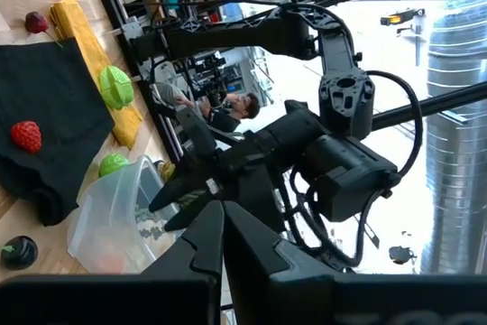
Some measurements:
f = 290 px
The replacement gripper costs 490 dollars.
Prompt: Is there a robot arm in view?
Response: Yes, there is

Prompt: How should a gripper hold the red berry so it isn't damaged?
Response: Gently, with a light grip

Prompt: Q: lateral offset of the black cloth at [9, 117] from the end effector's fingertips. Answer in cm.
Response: 18.1 centimetres to the left

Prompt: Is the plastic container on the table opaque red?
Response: No, it isn't

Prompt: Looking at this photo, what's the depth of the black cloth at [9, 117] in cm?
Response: 25.8 centimetres

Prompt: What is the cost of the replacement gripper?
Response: 490 dollars

